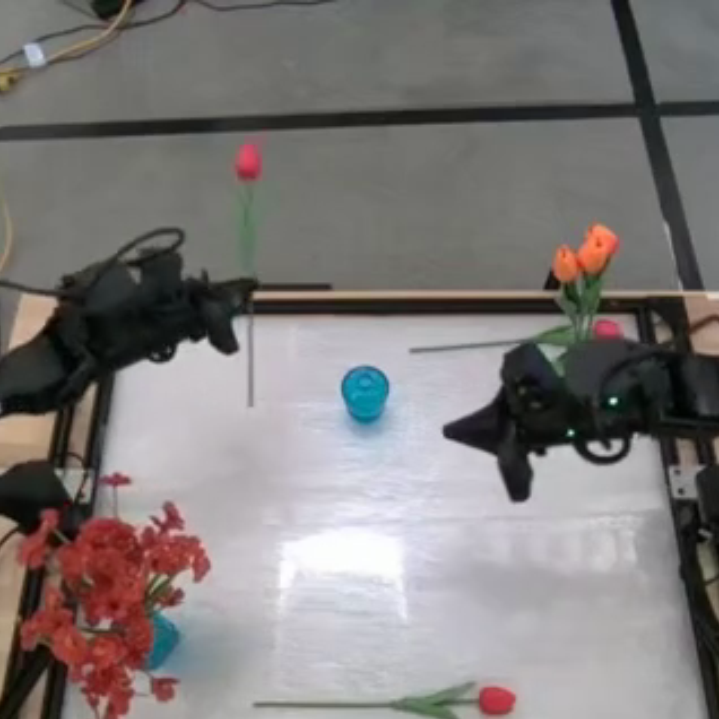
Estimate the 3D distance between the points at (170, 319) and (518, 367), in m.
0.391
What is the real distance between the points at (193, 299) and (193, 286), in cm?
4.3
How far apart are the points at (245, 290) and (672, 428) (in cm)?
50.6
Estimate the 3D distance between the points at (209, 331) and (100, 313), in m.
0.118
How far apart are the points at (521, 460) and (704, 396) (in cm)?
17.1
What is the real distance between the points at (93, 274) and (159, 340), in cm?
10.8
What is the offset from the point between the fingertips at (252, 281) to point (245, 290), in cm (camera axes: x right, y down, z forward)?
-0.6, 1.3, -1.3
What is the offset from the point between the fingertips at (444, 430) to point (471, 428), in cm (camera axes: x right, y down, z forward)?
2.4, -0.3, -3.4
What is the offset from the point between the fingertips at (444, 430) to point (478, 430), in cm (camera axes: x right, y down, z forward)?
3.1, -0.1, -3.8
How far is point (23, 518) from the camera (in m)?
0.900
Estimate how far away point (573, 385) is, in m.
0.705
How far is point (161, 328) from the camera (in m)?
0.802
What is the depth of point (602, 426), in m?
0.680
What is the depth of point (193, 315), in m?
0.820
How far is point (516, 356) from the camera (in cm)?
68.6
